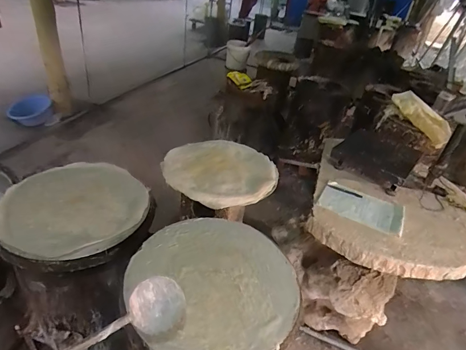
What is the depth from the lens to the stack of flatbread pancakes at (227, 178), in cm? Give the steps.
Edge pixels: (165, 180), (275, 165)
Actual size parallel to the image plane ≈ 39.2 cm
Size in the image = √((275 - 165)² + (180 - 165)²) = 111 px
Focal length ≈ 320 px
Distance = focal length · actual size / size in the image = 320 · 39.2 / 111 = 113.0 cm
